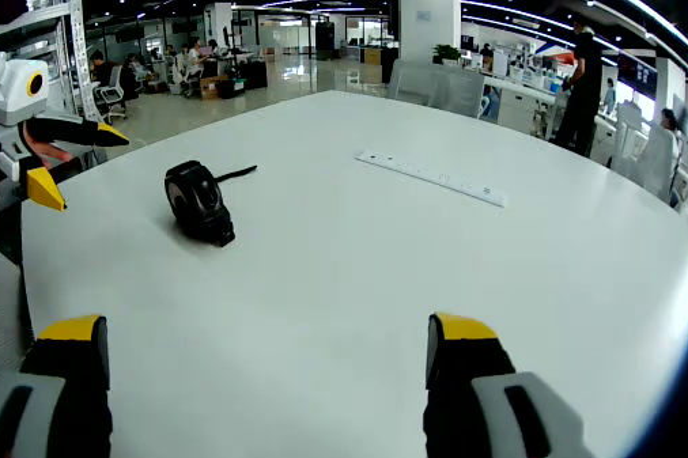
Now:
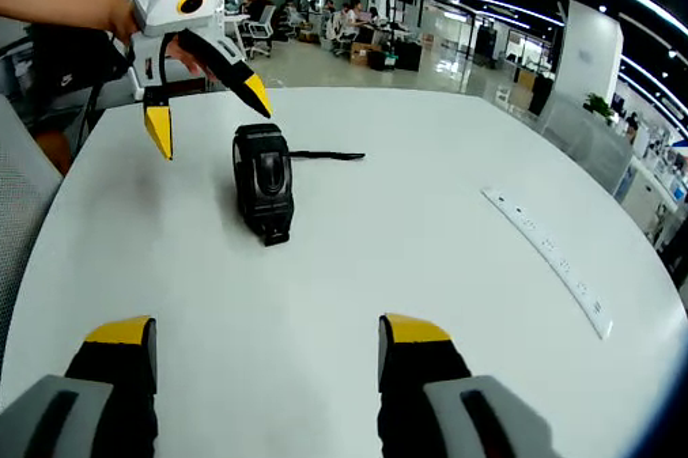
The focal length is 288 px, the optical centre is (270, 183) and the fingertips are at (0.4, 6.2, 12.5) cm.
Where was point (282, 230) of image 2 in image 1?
[229, 230]
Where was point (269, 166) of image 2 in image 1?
[205, 187]
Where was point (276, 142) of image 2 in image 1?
[201, 170]
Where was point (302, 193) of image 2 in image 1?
[229, 204]
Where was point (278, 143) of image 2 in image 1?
[203, 171]
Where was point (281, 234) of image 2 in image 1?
[230, 233]
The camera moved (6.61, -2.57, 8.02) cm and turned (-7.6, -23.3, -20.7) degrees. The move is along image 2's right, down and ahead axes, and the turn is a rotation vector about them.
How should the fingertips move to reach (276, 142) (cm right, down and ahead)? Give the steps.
Same point in image 1: (201, 170)
Lens distortion: small
Corrected for the turn = (201, 170) rotated by (7.6, 23.3, 20.7) degrees = (334, 129)
Shift in x = 334 - 276 = 58 px
Pixels from centre = 334 - 270 = 64 px
Depth = (focal length * move right - pixels from centre * move ahead) / shift = (288 * 6.61 - 64 * 8.02) / 58 = (1903.68 - 513.28) / 58 = 1390.4 / 58 = 24.0 cm
Right of the camera = (x - centre x) * depth / focal length = (276 - 270) * 24.0 / 288 = 0.5 cm
Down from the camera = (y - centre y) * depth / focal length = (142 - 183) * 24.0 / 288 = -3.4 cm
Offset = (right, down, depth) - fingertips = (0.5, -3.4, 24.0) - (0.4, 6.2, 12.5) = (0.1, -9.6, 11.5) cm
Between the fingers? no
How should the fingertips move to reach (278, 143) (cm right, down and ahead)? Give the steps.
Same point in image 1: (203, 171)
Lens distortion: small
Corrected for the turn = (203, 171) rotated by (7.6, 23.3, 20.7) degrees = (335, 131)
Shift in x = 335 - 278 = 57 px
Pixels from centre = 335 - 270 = 65 px
Depth = (focal length * move right - pixels from centre * move ahead) / shift = (288 * 6.61 - 65 * 8.02) / 57 = (1903.68 - 521.3) / 57 = 1382.38 / 57 = 24.3 cm
Right of the camera = (x - centre x) * depth / focal length = (278 - 270) * 24.3 / 288 = 0.7 cm
Down from the camera = (y - centre y) * depth / focal length = (143 - 183) * 24.3 / 288 = -3.4 cm
Offset = (right, down, depth) - fingertips = (0.7, -3.4, 24.3) - (0.4, 6.2, 12.5) = (0.3, -9.6, 11.8) cm
Between the fingers? no
